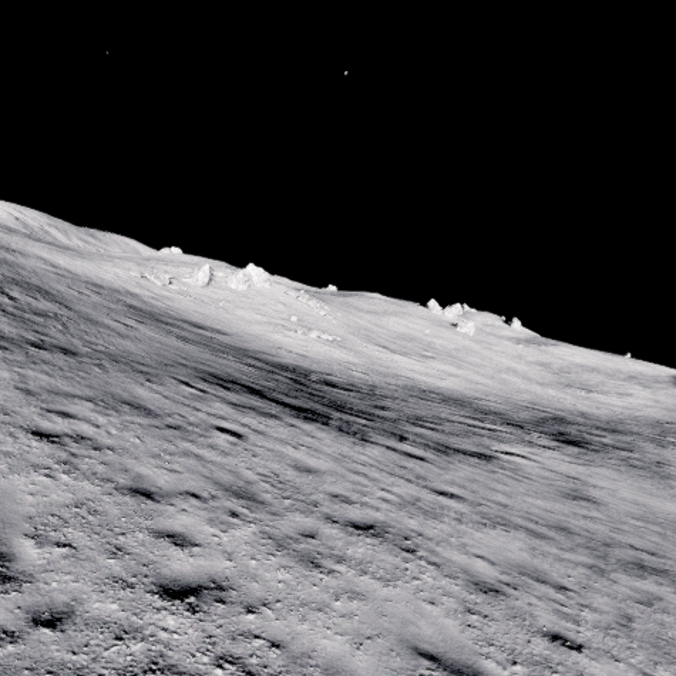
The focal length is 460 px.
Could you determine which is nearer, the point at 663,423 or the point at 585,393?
the point at 663,423

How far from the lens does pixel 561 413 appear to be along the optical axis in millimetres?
43575

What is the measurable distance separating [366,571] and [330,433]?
713cm

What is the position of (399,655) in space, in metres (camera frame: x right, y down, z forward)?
(0.68, 3.72, 5.58)

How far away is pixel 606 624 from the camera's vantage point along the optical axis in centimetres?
822

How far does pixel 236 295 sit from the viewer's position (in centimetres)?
4708

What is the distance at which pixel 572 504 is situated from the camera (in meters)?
15.4

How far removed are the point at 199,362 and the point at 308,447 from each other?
8.10 meters

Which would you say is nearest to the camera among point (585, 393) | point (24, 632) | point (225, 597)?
point (24, 632)

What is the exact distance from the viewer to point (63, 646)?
3.99 metres

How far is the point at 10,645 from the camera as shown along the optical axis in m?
3.80

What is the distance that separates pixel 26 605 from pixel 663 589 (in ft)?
39.6

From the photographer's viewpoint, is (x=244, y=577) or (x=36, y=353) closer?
(x=244, y=577)

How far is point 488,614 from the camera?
283 inches

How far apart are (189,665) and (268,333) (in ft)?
113

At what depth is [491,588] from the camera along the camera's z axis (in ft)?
26.3

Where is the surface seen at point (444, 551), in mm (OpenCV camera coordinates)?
(1917, 3939, 8800)

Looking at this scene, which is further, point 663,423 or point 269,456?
point 663,423

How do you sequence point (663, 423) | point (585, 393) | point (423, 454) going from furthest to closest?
point (585, 393) > point (663, 423) > point (423, 454)

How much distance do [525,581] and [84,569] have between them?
748 cm

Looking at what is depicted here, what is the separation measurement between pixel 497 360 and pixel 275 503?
66.7 meters

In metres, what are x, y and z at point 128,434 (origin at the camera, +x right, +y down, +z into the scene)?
(-4.16, 1.91, 8.68)

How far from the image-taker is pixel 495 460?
18749 mm
